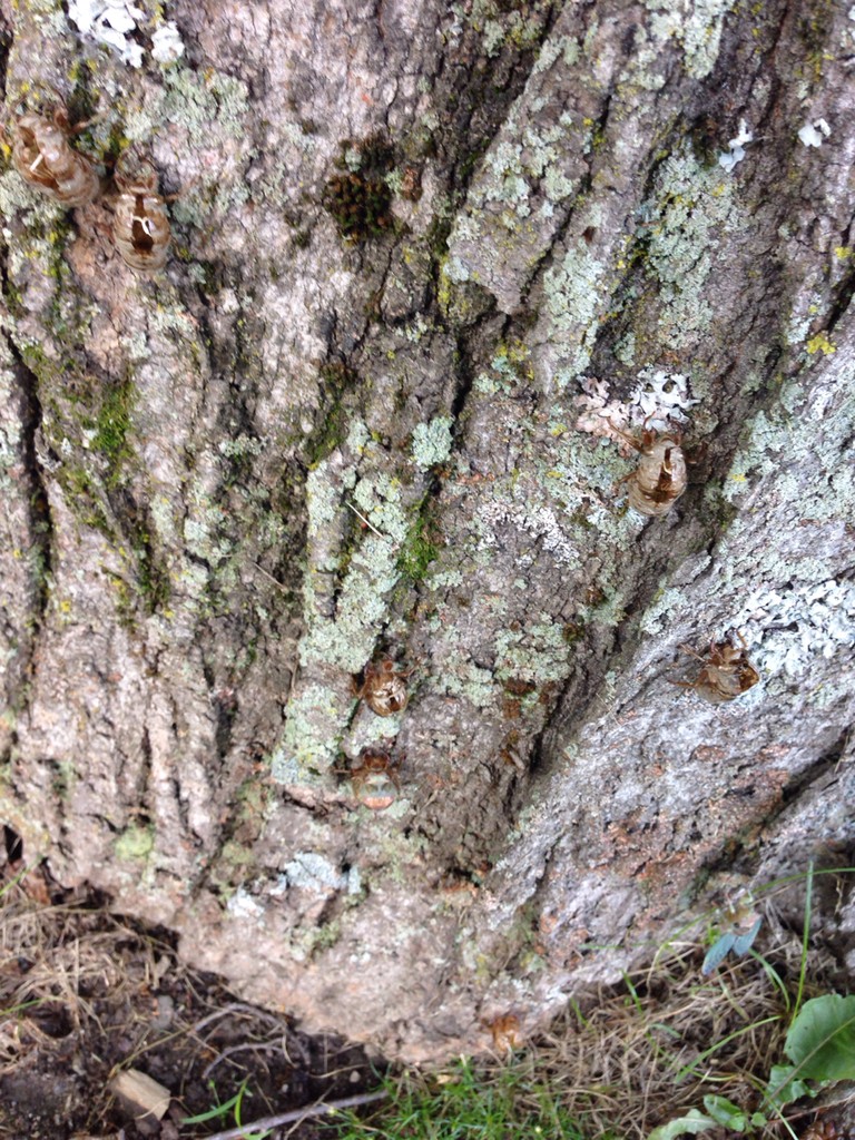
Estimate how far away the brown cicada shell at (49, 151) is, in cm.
24.6
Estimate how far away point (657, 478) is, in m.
0.26
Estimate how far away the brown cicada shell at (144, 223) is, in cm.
25.3
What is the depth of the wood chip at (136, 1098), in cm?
40.0
